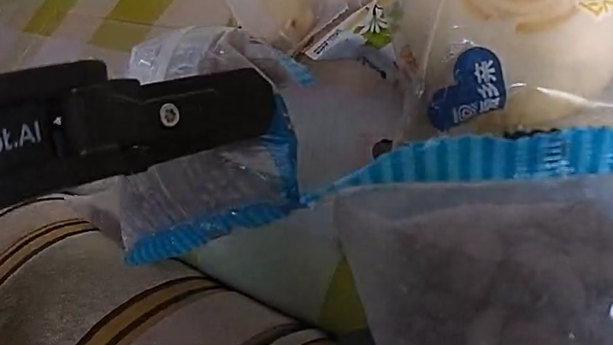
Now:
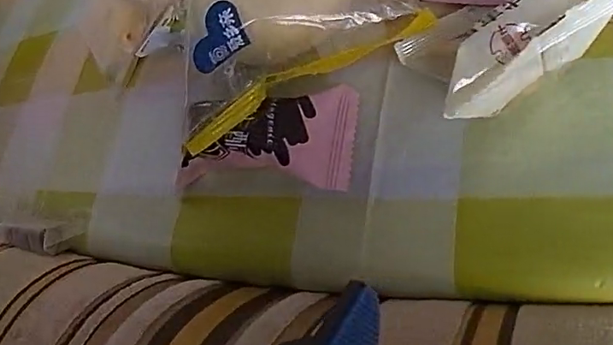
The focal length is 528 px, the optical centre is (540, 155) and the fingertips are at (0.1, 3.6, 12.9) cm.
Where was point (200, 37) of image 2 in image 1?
[444, 84]
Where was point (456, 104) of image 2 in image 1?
out of view
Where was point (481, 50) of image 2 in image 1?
out of view
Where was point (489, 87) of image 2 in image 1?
out of view
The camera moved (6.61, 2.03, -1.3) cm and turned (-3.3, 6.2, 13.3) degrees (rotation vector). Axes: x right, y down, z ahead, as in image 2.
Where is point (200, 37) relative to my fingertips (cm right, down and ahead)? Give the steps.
Match in image 1: (444, 84)
Lens distortion: too large to triangulate
Estimated depth ≈ 14.1 cm
Right of the camera ≈ -10.9 cm
Down from the camera ≈ -3.8 cm
From the fingertips = (right, down, depth) - fingertips = (-10.9, -3.8, 14.1) - (0.1, 3.6, 12.9) = (-11.0, -7.4, 1.2) cm
Between the fingers? no
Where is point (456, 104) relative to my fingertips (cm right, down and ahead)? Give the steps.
Match in image 1: out of view, so can't triangulate
Estimated depth ≈ 15.3 cm
Right of the camera = (x - centre x) · depth / focal length = (456 - 540) · 15.3 / 528 = -2.4 cm
Down from the camera = (y - centre y) · depth / focal length = (104 - 155) · 15.3 / 528 = -1.5 cm
From the fingertips = (right, down, depth) - fingertips = (-2.4, -1.5, 15.3) - (0.1, 3.6, 12.9) = (-2.5, -5.1, 2.4) cm
Between the fingers? no
